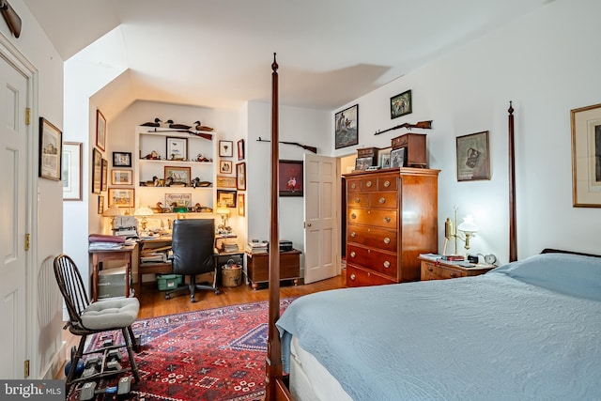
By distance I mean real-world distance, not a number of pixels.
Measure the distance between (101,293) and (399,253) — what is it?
327cm

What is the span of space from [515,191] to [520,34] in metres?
1.27

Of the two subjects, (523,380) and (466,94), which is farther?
(466,94)

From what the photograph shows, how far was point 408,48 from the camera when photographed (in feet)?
10.2

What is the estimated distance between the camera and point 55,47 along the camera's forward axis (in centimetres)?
228

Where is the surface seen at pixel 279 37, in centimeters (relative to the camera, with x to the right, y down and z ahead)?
(-19, -148, 290)

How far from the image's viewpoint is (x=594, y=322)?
138cm

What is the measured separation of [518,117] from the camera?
2609mm

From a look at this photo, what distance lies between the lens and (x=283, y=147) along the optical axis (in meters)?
5.01

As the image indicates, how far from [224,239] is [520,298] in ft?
13.3

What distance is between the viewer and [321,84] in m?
4.10

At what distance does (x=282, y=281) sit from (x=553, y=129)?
358cm

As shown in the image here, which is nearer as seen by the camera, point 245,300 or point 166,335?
point 166,335

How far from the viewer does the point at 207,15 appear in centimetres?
256

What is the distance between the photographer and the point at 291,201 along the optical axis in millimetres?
5090

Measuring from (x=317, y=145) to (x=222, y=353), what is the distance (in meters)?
3.53

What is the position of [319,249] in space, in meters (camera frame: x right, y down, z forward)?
(0.29, 0.75, 4.90)

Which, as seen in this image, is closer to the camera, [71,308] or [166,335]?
[71,308]

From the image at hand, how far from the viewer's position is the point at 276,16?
2.58 meters

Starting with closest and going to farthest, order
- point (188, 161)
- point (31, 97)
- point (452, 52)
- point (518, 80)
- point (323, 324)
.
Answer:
point (323, 324)
point (31, 97)
point (518, 80)
point (452, 52)
point (188, 161)

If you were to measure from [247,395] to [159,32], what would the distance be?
2.96 m

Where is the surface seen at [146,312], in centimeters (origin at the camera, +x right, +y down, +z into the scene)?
(-171, 124, 356)

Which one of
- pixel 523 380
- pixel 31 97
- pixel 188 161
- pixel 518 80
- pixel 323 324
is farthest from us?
pixel 188 161
